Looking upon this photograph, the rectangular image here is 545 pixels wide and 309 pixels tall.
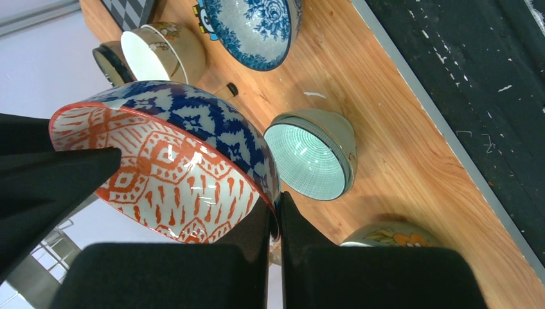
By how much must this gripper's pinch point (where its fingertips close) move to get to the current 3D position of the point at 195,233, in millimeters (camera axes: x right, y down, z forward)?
(-51, 29, 25)

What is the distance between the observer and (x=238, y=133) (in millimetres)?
109

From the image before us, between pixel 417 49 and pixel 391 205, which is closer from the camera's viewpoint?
pixel 417 49

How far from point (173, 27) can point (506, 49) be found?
395 millimetres

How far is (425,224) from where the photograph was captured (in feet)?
1.156

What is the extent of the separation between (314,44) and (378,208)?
0.243 metres

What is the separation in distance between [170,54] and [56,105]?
542mm

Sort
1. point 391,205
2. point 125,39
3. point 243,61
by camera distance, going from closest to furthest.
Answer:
point 243,61, point 391,205, point 125,39

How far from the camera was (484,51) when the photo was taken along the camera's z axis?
200mm

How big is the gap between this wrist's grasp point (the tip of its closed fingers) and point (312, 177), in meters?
0.212

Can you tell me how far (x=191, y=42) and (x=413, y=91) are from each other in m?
0.320

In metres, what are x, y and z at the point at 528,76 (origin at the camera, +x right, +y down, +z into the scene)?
(0.175, -0.056, 0.191)

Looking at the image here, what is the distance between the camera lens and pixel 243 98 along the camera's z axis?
18.15 inches

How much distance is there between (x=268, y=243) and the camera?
0.075 meters

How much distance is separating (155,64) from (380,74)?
327 mm

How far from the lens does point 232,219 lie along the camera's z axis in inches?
6.67

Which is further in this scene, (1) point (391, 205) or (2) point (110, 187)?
(1) point (391, 205)

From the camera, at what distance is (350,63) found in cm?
28.3

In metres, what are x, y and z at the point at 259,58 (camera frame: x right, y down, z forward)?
(-0.019, -0.107, 0.301)

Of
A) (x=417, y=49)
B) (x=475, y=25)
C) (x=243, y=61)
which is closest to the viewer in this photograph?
(x=475, y=25)

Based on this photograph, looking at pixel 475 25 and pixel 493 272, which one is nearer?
pixel 475 25

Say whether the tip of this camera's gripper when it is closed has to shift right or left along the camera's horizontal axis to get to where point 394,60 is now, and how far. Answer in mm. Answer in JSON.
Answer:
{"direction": "right", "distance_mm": 108}

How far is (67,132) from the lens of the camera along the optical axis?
127 millimetres

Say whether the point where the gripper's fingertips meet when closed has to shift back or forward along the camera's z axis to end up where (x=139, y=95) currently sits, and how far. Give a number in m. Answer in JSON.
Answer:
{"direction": "back", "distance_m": 0.047}

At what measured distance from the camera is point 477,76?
213mm

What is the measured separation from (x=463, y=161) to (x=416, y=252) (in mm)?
285

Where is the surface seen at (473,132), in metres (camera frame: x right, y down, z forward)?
(0.177, -0.022, 0.249)
